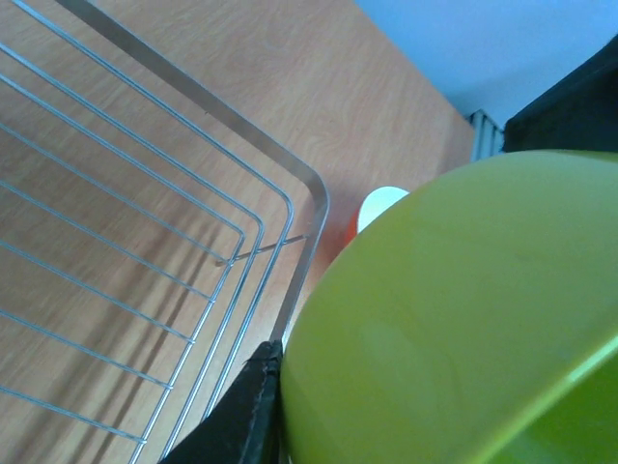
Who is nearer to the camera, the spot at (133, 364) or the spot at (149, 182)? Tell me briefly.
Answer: the spot at (133, 364)
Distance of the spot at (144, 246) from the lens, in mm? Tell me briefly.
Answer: Estimated at 271mm.
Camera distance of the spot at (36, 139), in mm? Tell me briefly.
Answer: Close to 254mm.
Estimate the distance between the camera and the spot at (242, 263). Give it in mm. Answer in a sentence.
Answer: It's about 310mm away.
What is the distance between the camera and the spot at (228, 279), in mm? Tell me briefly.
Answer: Somewhere near 299mm.
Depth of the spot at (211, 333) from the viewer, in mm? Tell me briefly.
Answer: About 278mm.
